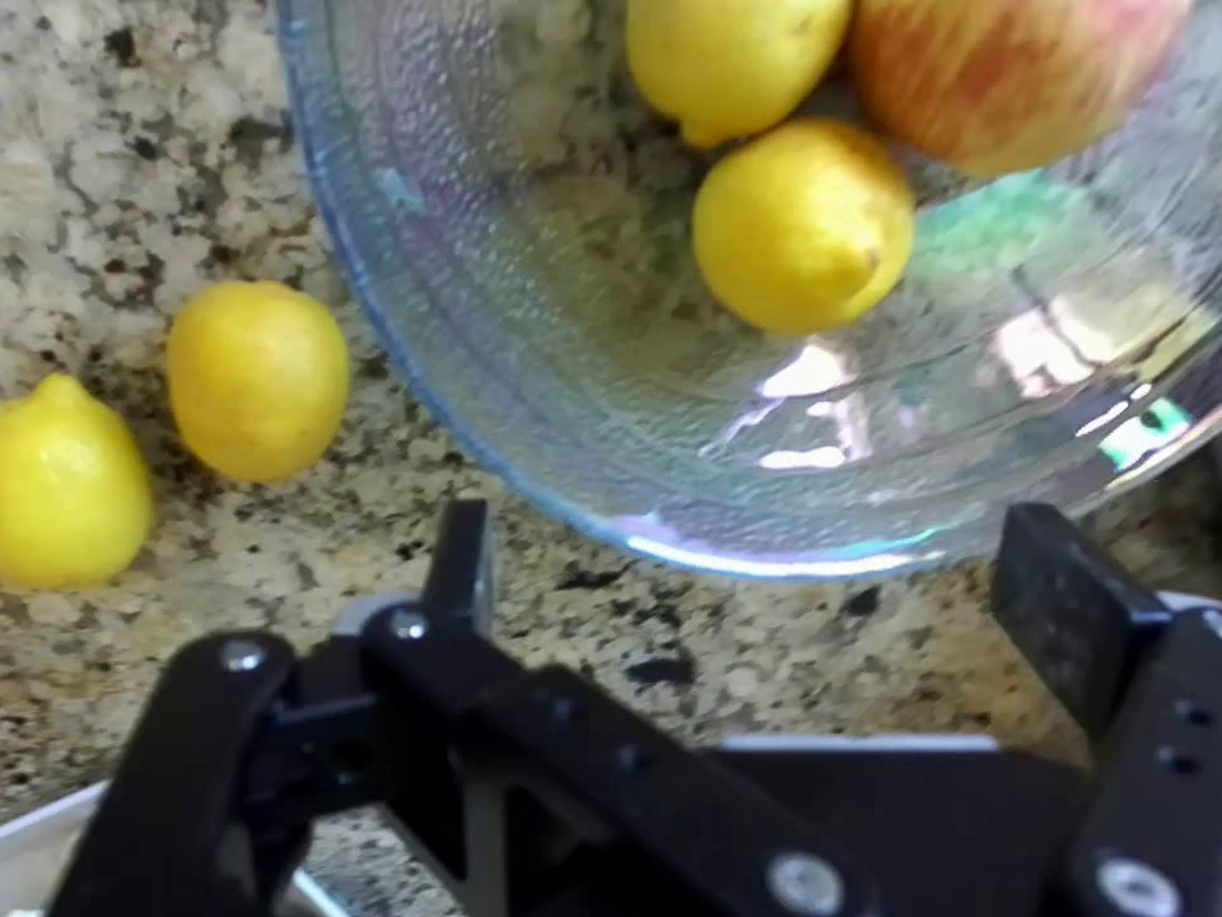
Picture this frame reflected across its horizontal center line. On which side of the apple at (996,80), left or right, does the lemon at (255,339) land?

Left

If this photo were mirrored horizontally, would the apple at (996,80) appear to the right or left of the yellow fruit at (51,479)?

Left

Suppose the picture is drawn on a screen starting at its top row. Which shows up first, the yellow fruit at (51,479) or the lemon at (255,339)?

The lemon

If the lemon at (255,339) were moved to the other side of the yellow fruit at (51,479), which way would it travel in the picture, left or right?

Left

